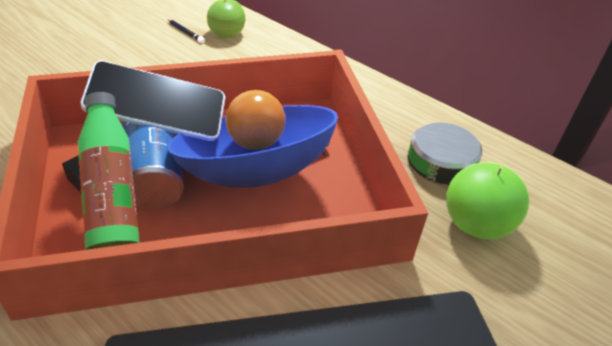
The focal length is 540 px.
The can at <442, 151> from the phone at <158, 101>, distance? Give it in metres. Leave out the unit.
0.339
The pencil at <186, 31> from pixel <304, 254>, distance? Give it in metres. Leave out the unit.
0.511
Pixel <297, 193> from pixel <32, 208>, distance? Give it in metres. Leave out the unit.
0.292
The bowl at <260, 162> from pixel <497, 156>, distance? Give it in metres. Leave out the unit.
0.352
Pixel <455, 172> from pixel <344, 120>, distance? Give it in metres. Leave out the unit.
0.160
Find which of the pencil at <186, 31> and the can at <442, 151> lies farther from the camera.
pencil
